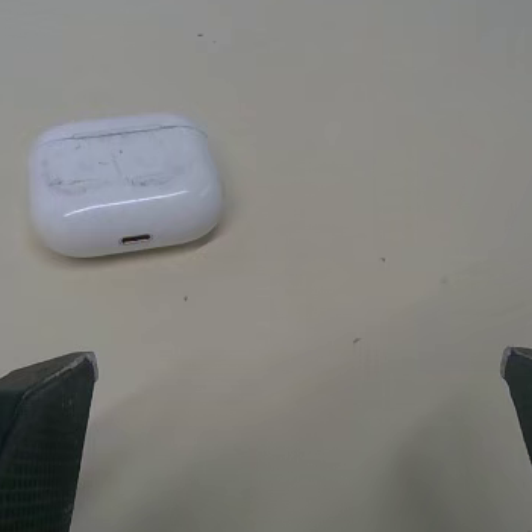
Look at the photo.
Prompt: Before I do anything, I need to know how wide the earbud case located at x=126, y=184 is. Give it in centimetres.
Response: 5.0

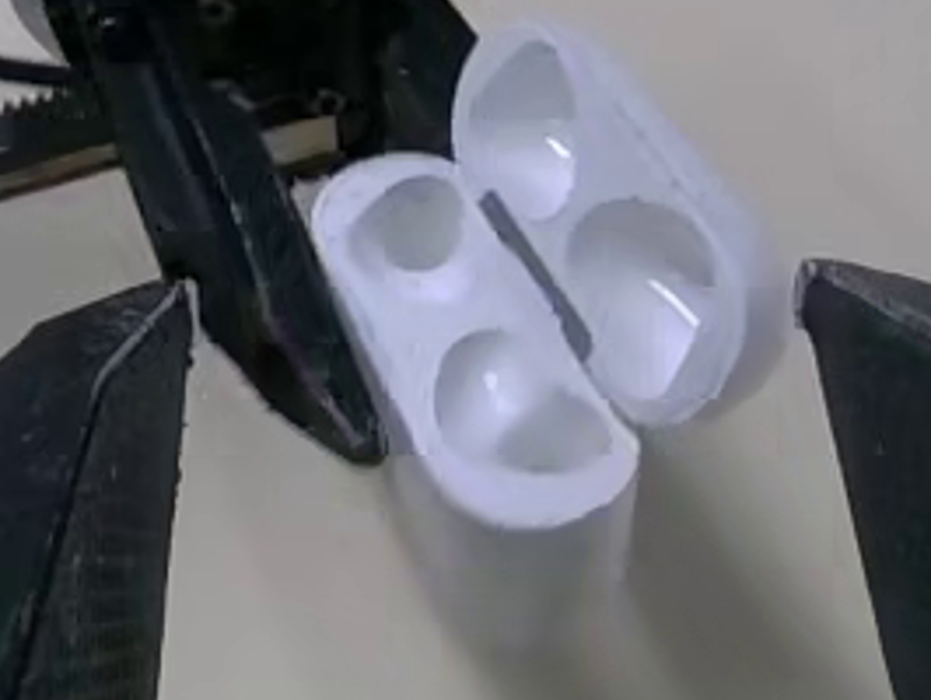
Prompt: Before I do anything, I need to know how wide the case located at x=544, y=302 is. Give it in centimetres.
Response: 4.0

